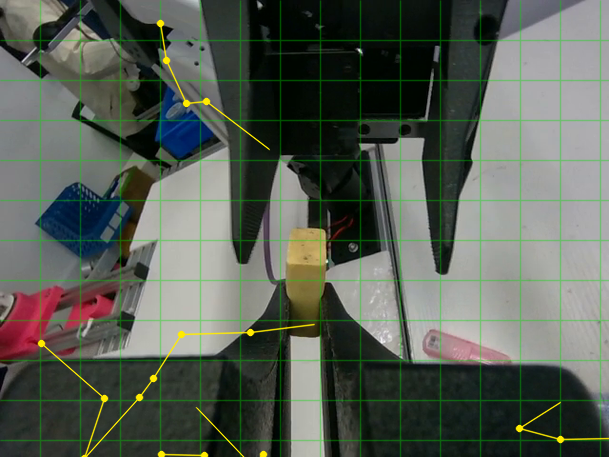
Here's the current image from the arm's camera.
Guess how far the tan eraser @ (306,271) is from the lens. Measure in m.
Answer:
approximately 0.12 m
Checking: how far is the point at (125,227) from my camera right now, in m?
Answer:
approximately 2.23 m
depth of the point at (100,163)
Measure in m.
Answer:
approximately 2.39 m
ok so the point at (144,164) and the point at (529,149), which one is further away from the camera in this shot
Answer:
the point at (144,164)
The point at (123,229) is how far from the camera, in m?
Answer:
approximately 2.21 m
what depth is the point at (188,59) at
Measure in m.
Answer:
approximately 0.37 m
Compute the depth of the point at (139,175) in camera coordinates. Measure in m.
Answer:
approximately 2.39 m
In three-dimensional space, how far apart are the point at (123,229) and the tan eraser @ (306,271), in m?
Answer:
approximately 2.37 m
